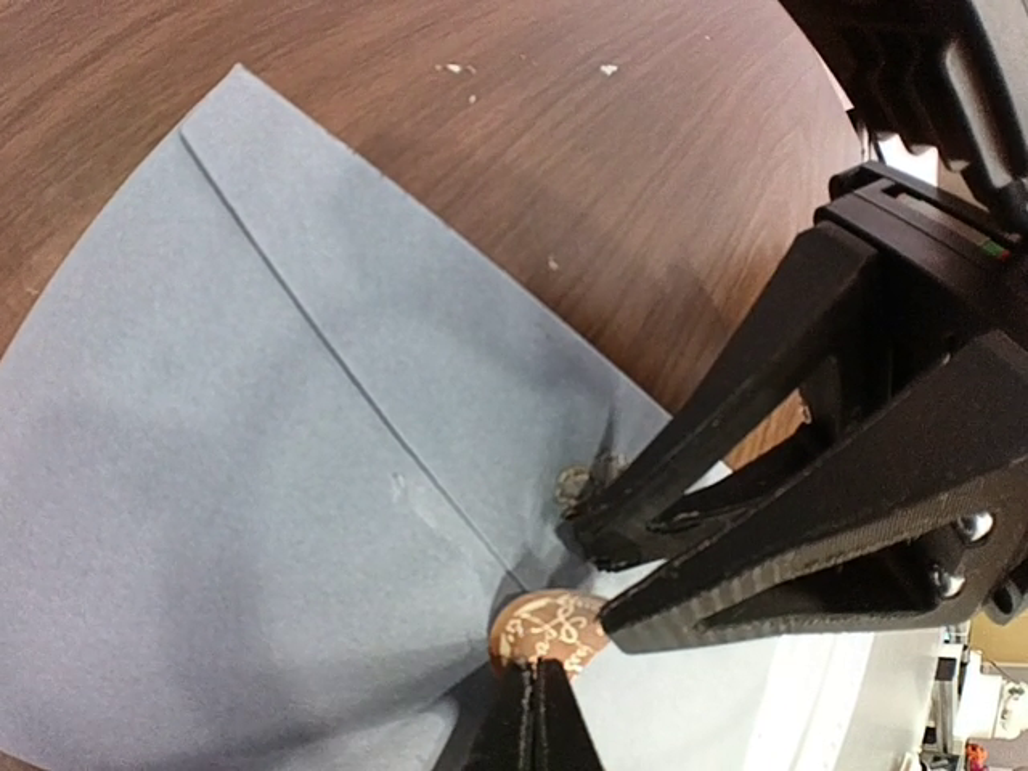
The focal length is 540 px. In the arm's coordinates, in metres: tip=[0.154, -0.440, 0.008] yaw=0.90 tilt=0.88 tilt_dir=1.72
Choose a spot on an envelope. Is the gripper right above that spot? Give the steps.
Envelope: at (294, 421)
Going straight down, the gripper lands at: (517, 676)
Offset right in the image ≈ -0.044 m
Offset up in the image ≈ 0.046 m
Image right, in the arm's axes = (cos(yaw), sin(yaw)) = (cos(0.90), sin(0.90)) = (0.622, 0.783)
Image up, in the arm's axes = (-sin(yaw), cos(yaw)) = (-0.783, 0.622)
Move = offset right × image right + offset up × image up = -0.044 × (0.622, 0.783) + 0.046 × (-0.783, 0.622) = (-0.063, -0.006) m
Target = tip + move = (0.154, -0.440) + (-0.063, -0.006) = (0.091, -0.446) m
Distance to move = √((-0.063)² + (-0.006)²) = 0.063 m
Lined up (within 0.02 m)? 0.063 ≥ 0.02, so no
